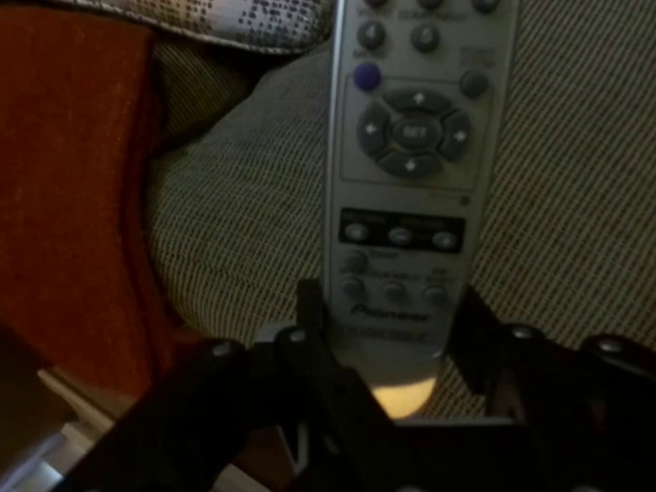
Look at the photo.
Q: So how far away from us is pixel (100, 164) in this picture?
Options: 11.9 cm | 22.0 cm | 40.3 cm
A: 40.3 cm
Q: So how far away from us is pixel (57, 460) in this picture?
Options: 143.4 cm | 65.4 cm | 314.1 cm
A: 65.4 cm
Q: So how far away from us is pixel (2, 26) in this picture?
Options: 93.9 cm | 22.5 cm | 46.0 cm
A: 46.0 cm
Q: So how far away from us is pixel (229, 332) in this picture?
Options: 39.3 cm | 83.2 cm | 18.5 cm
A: 39.3 cm
